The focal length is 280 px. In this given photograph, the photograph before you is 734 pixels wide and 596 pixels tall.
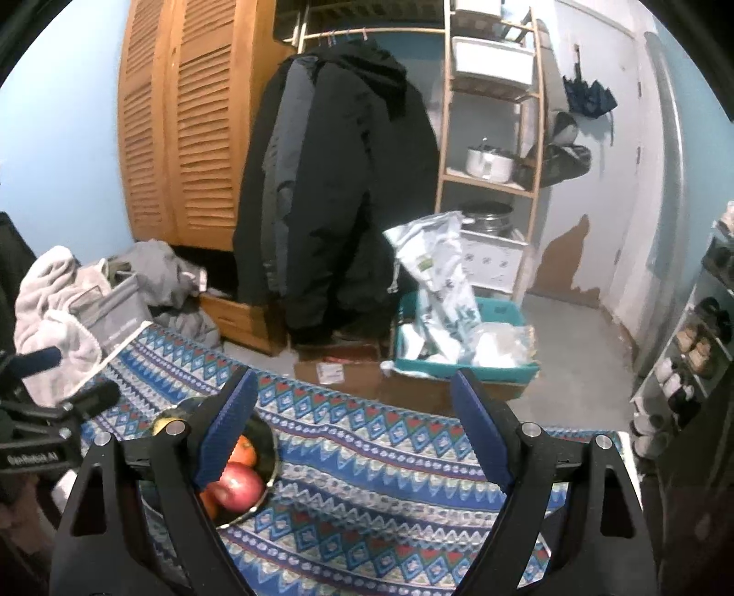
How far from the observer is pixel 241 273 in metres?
0.758

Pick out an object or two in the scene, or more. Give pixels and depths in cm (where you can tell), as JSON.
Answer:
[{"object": "red apple", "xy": [236, 490], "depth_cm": 25.7}, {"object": "orange", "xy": [242, 452], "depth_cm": 33.1}, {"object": "shoe rack", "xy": [687, 357]}, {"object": "bowl", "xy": [271, 452], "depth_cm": 34.3}]

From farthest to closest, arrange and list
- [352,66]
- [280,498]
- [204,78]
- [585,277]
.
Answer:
[585,277], [204,78], [352,66], [280,498]

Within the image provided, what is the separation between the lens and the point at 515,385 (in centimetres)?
57.1

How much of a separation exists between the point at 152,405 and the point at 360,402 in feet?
1.356

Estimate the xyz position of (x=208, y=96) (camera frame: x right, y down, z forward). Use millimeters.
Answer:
(-431, -588, 596)

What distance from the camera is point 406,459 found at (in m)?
0.374

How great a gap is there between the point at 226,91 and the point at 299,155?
1.142 feet

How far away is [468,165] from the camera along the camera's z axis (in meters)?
0.750

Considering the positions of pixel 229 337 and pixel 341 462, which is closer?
pixel 341 462

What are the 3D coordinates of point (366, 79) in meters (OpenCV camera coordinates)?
(0.028, -0.532, 0.543)

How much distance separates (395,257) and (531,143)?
75.1 centimetres

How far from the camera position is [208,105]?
0.611 metres

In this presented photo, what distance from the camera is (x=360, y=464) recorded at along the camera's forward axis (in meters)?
0.361

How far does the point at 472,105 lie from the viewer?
799mm

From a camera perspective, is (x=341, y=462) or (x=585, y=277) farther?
(x=585, y=277)

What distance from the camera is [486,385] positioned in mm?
579

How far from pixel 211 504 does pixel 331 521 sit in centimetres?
15.9
